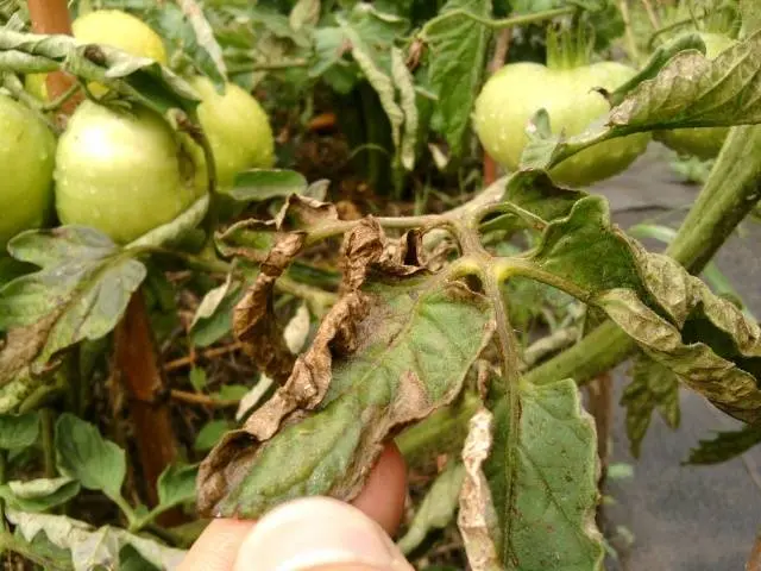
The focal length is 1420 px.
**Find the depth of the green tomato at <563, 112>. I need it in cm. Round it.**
52 cm

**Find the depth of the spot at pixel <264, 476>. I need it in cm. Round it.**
39 cm

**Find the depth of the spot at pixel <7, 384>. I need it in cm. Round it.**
48 cm

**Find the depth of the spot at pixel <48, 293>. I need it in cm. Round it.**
49 cm

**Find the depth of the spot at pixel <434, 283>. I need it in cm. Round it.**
41 cm

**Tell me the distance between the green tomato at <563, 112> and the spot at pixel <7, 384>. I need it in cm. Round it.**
22 cm

